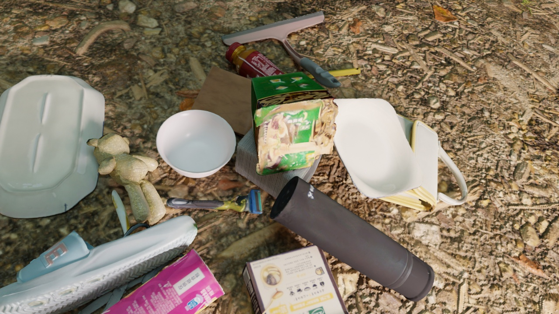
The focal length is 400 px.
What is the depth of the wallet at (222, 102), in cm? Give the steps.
Edge pixels: (196, 97), (252, 125)
True size across the view ≈ 11.1 cm
Apparent size = √((252 − 196)² + (125 − 97)²) = 63 px
Distance from the camera = focal length × true size / apparent size = 400 × 11.1 / 63 = 70.5 cm
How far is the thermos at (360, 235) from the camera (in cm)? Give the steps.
Edge pixels: (279, 194), (432, 287)
True size across the view ≈ 25.6 cm
Apparent size = √((432 − 279)² + (287 − 194)²) = 179 px
Distance from the camera = focal length × true size / apparent size = 400 × 25.6 / 179 = 57.2 cm
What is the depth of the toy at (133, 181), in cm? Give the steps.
Edge pixels: (92, 138), (157, 222)
True size across the view ≈ 15.7 cm
Apparent size = √((157 − 92)² + (222 − 138)²) = 106 px
Distance from the camera = focal length × true size / apparent size = 400 × 15.7 / 106 = 59.2 cm
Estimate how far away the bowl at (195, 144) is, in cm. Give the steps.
Edge pixels: (155, 144), (236, 144)
True size across the view ≈ 12.6 cm
Apparent size = 236 − 155 = 81 px
Distance from the camera = focal length × true size / apparent size = 400 × 12.6 / 81 = 62.2 cm
